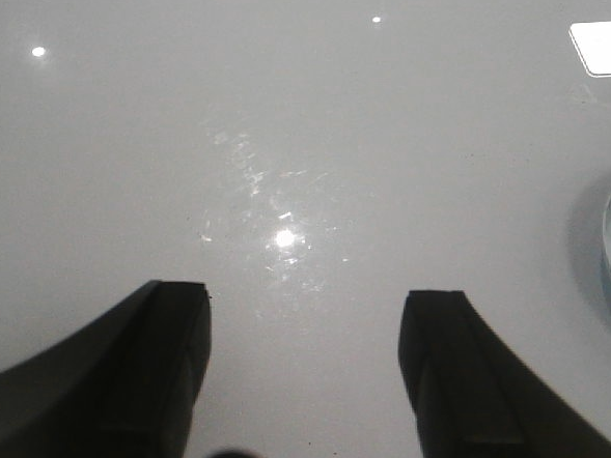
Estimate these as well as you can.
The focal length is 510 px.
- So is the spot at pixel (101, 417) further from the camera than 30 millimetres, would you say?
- Yep.
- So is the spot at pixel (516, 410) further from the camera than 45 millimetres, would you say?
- Yep.
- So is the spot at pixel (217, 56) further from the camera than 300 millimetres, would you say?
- Yep.
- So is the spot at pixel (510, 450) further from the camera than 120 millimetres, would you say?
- Nope.
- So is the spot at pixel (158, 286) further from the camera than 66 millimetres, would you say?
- Yep.
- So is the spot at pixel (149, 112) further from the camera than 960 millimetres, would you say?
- Nope.
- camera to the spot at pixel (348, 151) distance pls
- About 425 millimetres.
